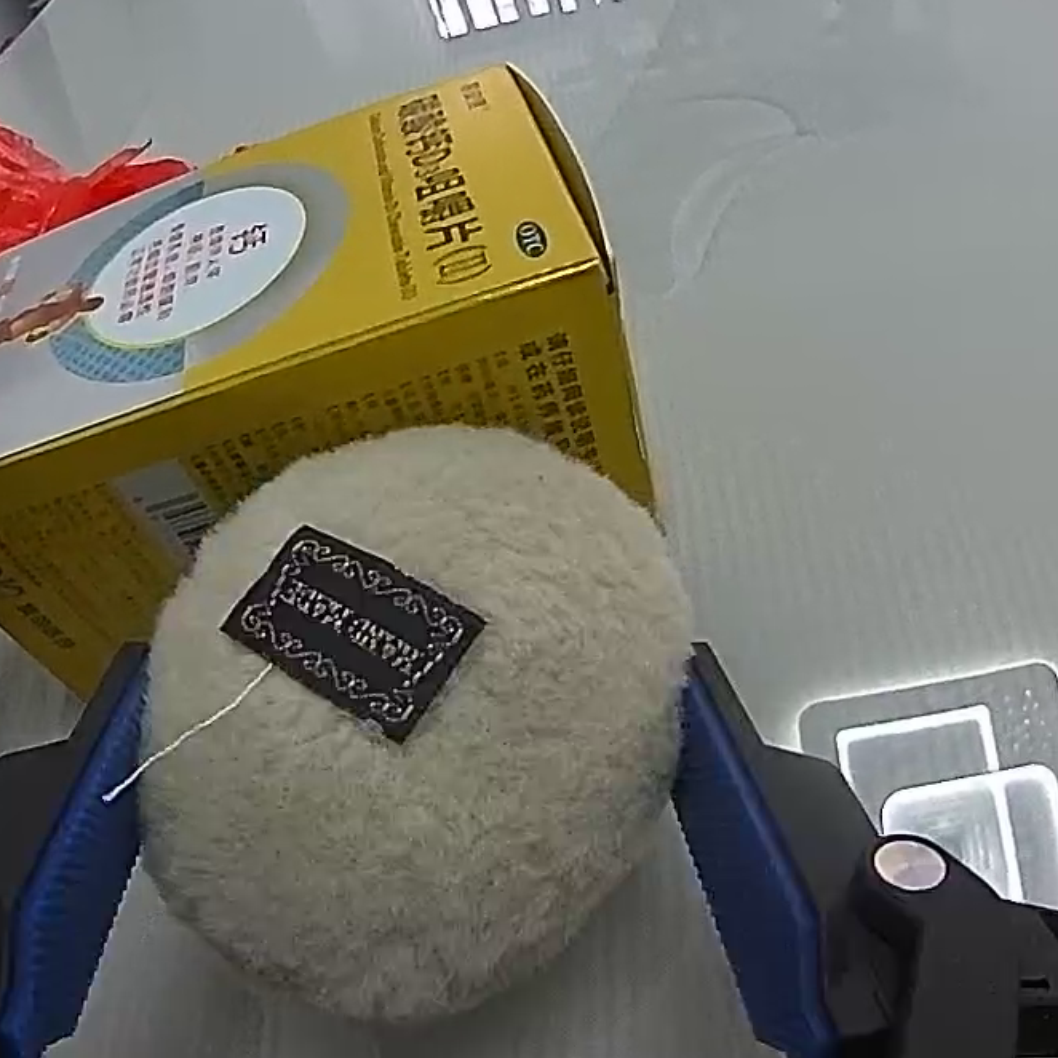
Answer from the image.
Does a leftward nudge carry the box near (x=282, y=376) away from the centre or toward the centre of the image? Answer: away from the centre
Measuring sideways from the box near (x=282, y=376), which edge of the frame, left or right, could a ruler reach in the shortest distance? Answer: left
